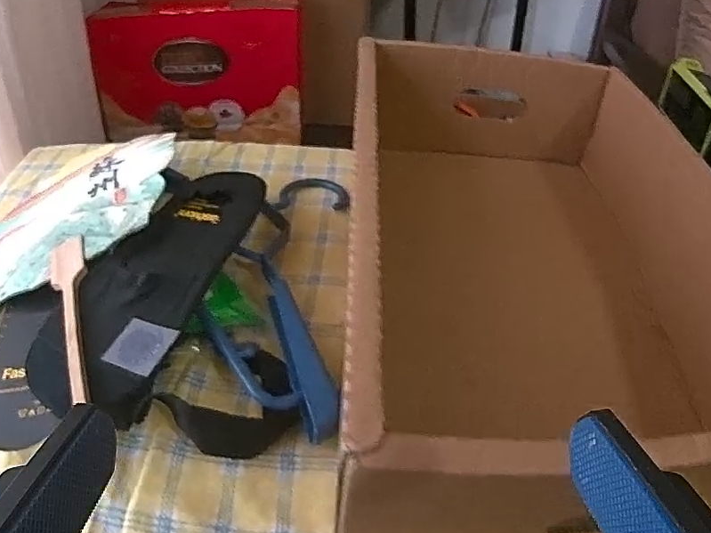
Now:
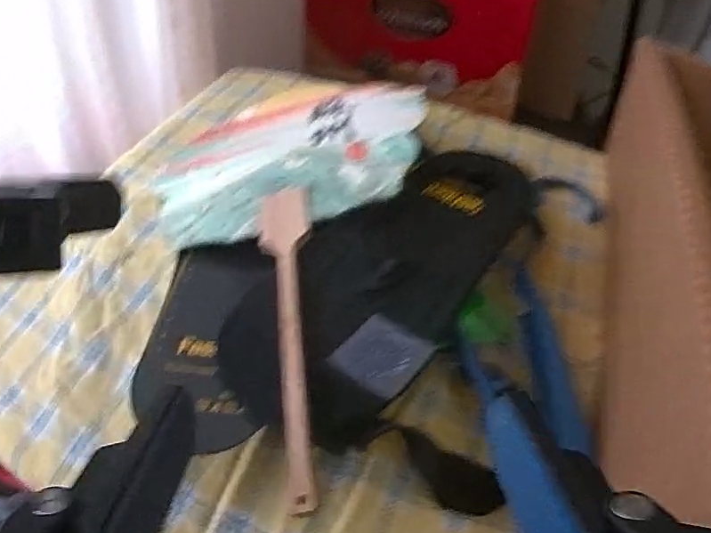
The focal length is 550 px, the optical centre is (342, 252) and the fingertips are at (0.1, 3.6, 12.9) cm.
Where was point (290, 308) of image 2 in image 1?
[71, 328]
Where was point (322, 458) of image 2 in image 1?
[119, 439]
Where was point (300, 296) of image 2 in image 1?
[78, 318]
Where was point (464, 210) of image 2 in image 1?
[207, 222]
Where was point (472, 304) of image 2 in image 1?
[227, 298]
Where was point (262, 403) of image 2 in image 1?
[60, 403]
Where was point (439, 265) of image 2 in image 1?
[182, 269]
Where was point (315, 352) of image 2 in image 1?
[90, 356]
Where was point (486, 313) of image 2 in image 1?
[241, 303]
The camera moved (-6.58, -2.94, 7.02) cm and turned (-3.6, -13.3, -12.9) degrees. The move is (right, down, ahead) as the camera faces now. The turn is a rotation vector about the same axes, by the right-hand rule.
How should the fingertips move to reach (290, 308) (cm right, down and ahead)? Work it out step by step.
In image 1: (71, 328)
Lens distortion: too large to triangulate
Estimated depth ≈ 24.7 cm
Right of the camera = (x - centre x) * depth / focal length = (290 - 342) * 24.7 / 550 = -2.3 cm
Down from the camera = (y - centre y) * depth / focal length = (308 - 252) * 24.7 / 550 = 2.5 cm
Offset = (right, down, depth) - fingertips = (-2.3, 2.5, 24.7) - (0.1, 3.6, 12.9) = (-2.4, -1.1, 11.8) cm
Between the fingers? no
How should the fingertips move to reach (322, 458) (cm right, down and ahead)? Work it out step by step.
In image 1: (119, 439)
Lens distortion: noticeable, but triangulation still works here
Corrected for the turn = (119, 439) rotated by (3.6, 13.3, 12.9) degrees = (230, 354)
Parallax in y = 354 - 458 = -104 px
Pixels from centre = 354 - 252 = 102 px
Depth = (focal length * move down - pixels from centre * move ahead) / parallax = (550 * (-2.94) - 102 * 7.02) / (-104) = (-1617 - 716.04) / (-104) = -2333.04 / (-104) = 22.4 cm
Right of the camera ≈ -0.8 cm
Down from the camera ≈ 8.9 cm
Offset = (right, down, depth) - fingertips = (-0.8, 8.9, 22.4) - (0.1, 3.6, 12.9) = (-0.9, 5.3, 9.5) cm
Between the fingers? no
